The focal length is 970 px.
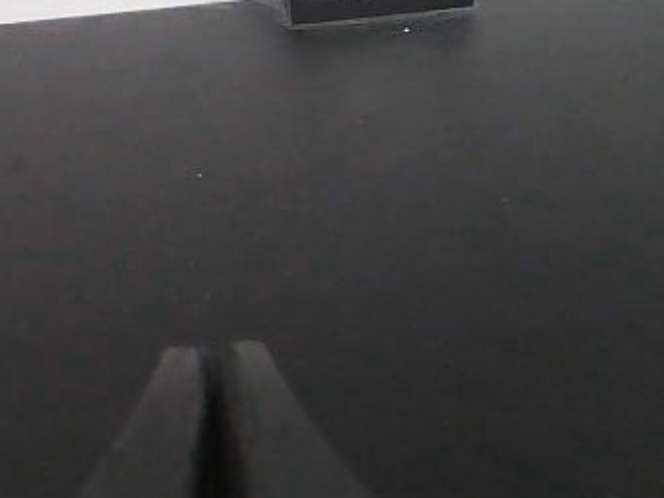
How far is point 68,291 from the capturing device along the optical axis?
0.439 m

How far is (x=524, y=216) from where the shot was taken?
492mm

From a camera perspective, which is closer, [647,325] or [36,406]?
[36,406]

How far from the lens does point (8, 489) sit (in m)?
0.333

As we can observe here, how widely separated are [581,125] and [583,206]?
0.331 feet

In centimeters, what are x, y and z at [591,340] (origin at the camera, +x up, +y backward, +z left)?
(-3.5, -40.4, -10.1)

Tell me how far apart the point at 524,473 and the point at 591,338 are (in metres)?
0.083

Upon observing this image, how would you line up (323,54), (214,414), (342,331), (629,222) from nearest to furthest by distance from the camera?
(214,414) < (342,331) < (629,222) < (323,54)

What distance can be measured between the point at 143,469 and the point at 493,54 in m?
0.641

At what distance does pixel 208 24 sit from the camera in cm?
79.0

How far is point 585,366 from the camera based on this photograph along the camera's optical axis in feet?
1.279

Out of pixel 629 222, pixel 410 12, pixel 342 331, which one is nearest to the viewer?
pixel 342 331

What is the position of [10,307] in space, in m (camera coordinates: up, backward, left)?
(-0.027, -0.428, 0.143)

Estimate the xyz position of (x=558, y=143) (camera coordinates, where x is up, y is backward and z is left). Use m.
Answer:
(0.060, -0.562, -0.126)

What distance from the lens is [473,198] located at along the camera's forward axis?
0.508m

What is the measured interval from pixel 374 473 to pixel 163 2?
607mm

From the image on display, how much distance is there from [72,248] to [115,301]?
57 millimetres

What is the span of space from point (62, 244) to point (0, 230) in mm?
39

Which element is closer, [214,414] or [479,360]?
[214,414]

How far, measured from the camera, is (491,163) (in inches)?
21.45

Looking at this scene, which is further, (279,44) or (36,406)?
(279,44)

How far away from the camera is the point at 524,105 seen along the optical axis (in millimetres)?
614

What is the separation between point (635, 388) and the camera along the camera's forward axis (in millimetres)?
379
